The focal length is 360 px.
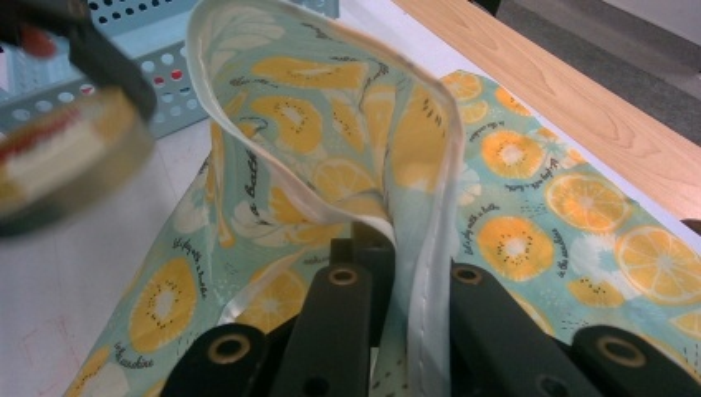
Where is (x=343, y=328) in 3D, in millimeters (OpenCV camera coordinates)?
(-1, 21, 59)

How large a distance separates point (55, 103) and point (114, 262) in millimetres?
119

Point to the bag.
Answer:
[331,149]

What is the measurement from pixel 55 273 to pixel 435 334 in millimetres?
297

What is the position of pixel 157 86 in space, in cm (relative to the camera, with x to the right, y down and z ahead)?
(-15.2, -8.8, 28.4)

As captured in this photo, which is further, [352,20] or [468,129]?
[352,20]

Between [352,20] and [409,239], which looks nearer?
[409,239]

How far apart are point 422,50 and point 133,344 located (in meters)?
0.354

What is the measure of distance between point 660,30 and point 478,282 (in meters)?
1.762

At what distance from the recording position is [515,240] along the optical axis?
24.6cm

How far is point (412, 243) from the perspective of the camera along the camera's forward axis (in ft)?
0.273

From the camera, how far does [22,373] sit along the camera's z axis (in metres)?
0.221

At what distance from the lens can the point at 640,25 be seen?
1.332m

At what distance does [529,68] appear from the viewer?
374 mm

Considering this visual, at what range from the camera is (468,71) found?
13.13 inches

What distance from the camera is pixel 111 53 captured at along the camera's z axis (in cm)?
14.9

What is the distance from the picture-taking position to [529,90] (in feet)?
1.170

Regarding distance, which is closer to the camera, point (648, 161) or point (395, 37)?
point (648, 161)

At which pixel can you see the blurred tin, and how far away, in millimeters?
(63,162), 119 millimeters
